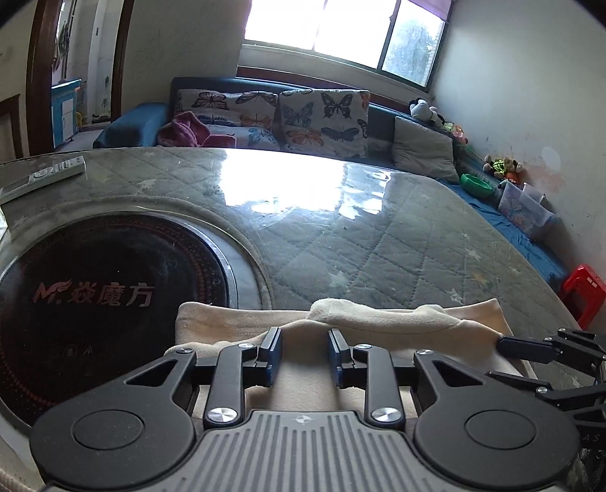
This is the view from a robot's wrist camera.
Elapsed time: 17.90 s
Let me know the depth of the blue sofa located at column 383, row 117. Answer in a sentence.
The blue sofa located at column 383, row 117 sits 175.4 cm from the camera.
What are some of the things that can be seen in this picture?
There is a black gripper, a beige cloth, a round black cooktop on a table, a sofa with cushions, a window and a red stool.
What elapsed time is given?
17.90 s
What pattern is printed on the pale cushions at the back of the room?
They are printed with butterflies.
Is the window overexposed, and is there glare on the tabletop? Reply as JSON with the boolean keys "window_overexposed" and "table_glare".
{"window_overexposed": true, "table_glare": true}
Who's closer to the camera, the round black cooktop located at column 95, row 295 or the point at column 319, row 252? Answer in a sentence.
Checking the round black cooktop located at column 95, row 295 against the point at column 319, row 252, the one with less depth is the round black cooktop located at column 95, row 295.
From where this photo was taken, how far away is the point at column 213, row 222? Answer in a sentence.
From the viewpoint of this photo, the point at column 213, row 222 is 26.6 cm away.
